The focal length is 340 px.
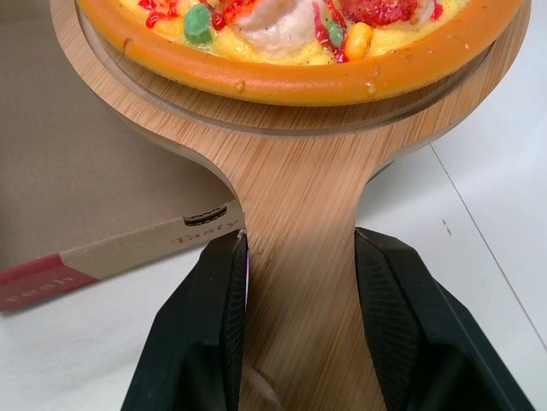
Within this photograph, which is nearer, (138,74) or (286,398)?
(286,398)

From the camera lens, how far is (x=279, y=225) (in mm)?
96

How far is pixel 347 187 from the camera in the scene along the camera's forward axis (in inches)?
3.91

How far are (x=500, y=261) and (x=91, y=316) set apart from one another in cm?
25.2

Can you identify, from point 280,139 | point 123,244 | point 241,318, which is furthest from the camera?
point 123,244

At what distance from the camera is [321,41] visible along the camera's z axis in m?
0.102

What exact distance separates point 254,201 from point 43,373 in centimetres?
14.4

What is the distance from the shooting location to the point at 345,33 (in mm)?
101

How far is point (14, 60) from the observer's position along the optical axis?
0.677 ft

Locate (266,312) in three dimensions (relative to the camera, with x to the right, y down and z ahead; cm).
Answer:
(-0.2, 2.8, 8.7)

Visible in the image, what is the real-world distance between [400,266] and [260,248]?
0.038m

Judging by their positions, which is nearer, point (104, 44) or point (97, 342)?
point (104, 44)

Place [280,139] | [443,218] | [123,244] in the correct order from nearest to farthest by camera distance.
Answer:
[280,139], [123,244], [443,218]

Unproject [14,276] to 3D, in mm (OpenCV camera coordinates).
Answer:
(-103, 28, 132)

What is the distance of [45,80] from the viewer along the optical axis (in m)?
0.206

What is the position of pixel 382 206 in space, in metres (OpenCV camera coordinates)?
(0.072, 0.001, 0.221)

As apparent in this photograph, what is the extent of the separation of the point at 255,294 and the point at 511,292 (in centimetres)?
20.8

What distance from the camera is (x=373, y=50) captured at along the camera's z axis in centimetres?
10.1

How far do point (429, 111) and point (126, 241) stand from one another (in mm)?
128

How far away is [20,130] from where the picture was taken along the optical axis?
193 mm

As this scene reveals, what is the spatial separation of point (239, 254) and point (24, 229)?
0.503 ft

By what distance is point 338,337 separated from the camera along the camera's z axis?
8.5cm

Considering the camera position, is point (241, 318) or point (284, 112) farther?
point (284, 112)
